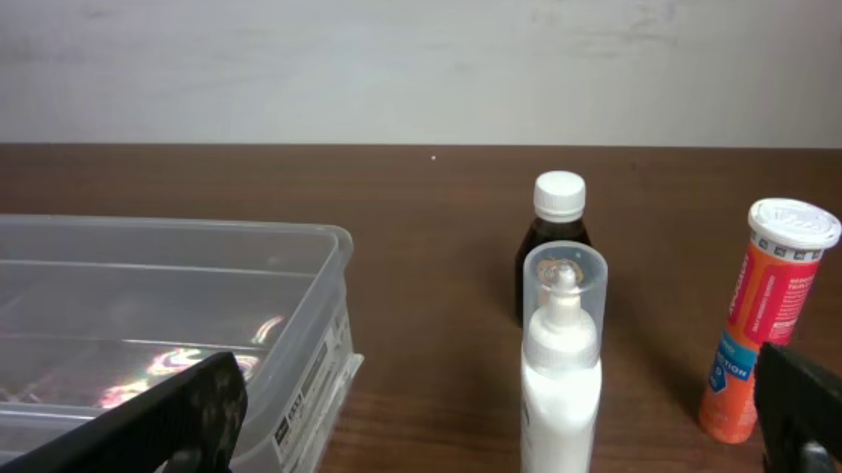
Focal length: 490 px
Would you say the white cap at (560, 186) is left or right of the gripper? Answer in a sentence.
I'd say right.
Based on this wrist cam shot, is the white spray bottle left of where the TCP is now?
nope
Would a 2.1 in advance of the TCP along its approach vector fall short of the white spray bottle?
yep
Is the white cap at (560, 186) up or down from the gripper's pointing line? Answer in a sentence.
It's down.
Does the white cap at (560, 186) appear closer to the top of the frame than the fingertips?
Yep.
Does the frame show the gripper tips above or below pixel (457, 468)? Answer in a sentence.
In the frame, the gripper tips are above pixel (457, 468).
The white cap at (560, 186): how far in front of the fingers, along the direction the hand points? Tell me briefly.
Looks like 7.7 in.
